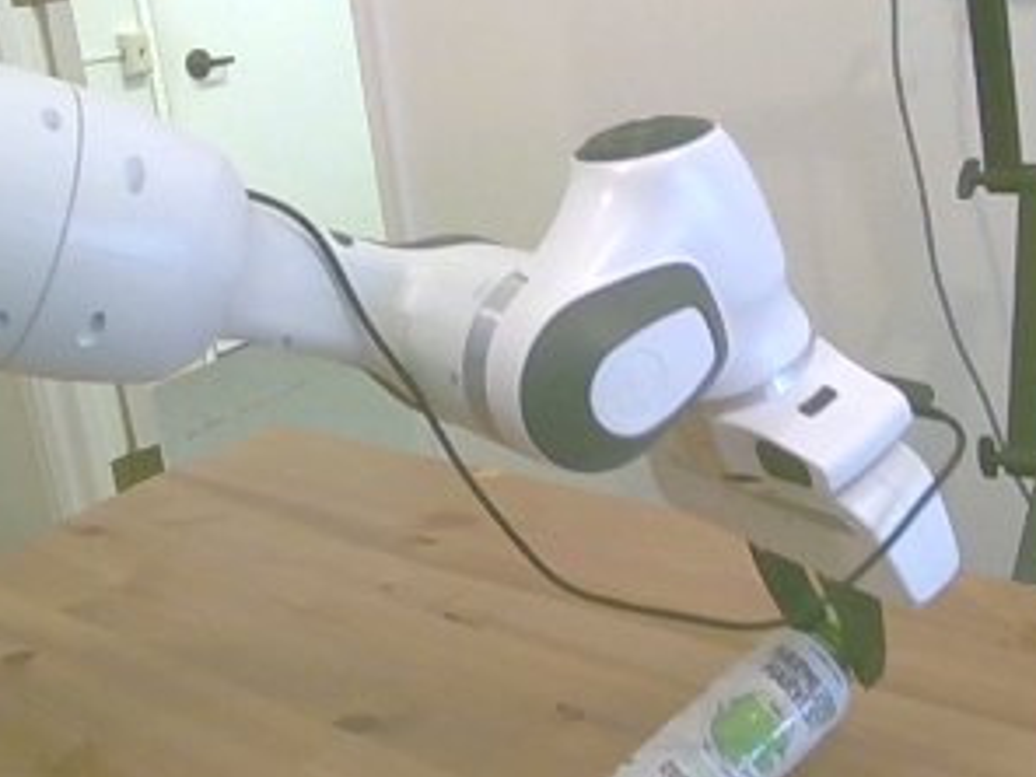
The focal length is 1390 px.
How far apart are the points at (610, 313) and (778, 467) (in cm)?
13.0
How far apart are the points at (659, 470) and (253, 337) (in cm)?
28.3
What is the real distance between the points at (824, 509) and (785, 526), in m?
0.041
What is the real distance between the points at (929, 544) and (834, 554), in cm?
5.5
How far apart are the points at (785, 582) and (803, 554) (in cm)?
5.7
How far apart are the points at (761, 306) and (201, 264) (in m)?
0.285
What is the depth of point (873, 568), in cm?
67.5
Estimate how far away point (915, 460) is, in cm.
65.9
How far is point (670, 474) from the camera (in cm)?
80.2
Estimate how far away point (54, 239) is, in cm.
46.5
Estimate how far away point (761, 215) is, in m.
0.656
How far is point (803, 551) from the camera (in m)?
0.723
